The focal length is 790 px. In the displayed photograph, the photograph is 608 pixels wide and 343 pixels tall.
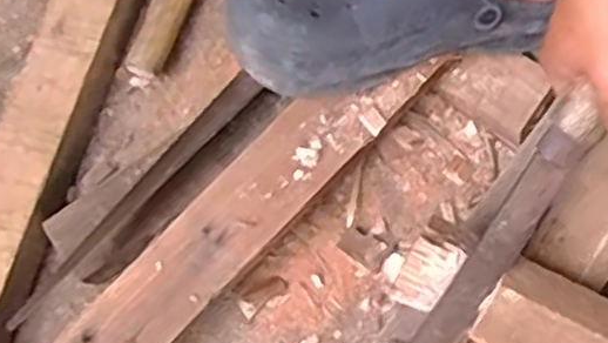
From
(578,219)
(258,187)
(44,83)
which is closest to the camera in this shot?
(578,219)

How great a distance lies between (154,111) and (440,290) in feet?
1.095

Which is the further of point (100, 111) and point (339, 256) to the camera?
point (100, 111)

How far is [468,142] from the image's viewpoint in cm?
66.7

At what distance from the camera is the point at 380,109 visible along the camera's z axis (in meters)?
0.614

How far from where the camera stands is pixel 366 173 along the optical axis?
673 millimetres

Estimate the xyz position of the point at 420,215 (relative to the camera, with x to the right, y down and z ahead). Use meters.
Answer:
(0.098, 0.037, 0.659)

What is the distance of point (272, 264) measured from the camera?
2.179ft

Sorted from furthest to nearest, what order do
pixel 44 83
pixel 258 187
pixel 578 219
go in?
pixel 44 83
pixel 258 187
pixel 578 219

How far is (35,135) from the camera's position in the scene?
27.37 inches

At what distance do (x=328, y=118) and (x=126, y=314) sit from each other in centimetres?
20.7

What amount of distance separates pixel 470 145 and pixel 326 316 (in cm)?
18.7

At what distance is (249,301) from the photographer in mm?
652

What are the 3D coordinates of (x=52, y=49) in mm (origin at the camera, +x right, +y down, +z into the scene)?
(-205, -100, 716)

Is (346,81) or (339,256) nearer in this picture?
(346,81)

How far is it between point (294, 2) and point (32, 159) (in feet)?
0.887

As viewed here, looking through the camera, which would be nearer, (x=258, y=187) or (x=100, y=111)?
(x=258, y=187)

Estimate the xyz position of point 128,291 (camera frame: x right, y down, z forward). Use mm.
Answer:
(-126, 89, 610)

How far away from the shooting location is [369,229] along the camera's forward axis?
0.661m

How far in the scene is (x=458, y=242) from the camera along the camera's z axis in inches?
19.56

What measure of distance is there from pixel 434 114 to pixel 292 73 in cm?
16.3

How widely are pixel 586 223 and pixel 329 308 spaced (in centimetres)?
22.0

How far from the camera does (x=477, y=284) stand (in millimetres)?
492
